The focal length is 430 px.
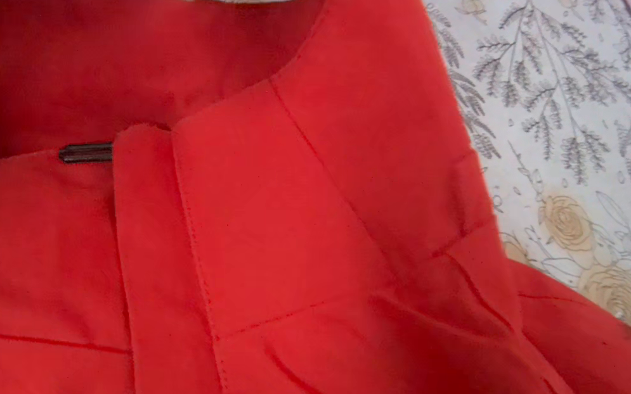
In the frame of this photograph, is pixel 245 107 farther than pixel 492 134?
No

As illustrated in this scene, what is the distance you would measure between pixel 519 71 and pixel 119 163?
223mm

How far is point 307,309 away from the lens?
0.14 metres

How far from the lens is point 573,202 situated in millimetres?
246

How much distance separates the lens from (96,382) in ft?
0.35

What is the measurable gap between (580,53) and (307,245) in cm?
23.1

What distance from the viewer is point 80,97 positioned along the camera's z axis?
149 millimetres

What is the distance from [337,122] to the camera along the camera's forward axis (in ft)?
0.49

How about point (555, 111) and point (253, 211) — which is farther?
point (555, 111)

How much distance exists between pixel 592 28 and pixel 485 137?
0.12 metres

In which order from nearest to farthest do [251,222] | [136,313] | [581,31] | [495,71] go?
[136,313] → [251,222] → [495,71] → [581,31]

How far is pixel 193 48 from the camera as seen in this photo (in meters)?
0.18

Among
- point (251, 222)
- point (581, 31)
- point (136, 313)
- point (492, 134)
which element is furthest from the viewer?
point (581, 31)

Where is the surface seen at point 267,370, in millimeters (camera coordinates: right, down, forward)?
(-15, 51, 130)

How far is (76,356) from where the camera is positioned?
0.11 m

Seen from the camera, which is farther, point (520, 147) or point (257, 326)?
point (520, 147)

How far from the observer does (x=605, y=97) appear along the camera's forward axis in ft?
0.94

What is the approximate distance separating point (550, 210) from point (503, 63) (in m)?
0.08

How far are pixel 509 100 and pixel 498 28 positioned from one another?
0.04 metres

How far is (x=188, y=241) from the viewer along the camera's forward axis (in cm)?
13.2

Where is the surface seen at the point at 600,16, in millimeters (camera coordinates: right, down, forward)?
(163, -97, 317)

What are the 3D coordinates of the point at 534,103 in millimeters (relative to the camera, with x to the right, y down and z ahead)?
(109, -43, 264)

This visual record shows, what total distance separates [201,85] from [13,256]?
0.317ft
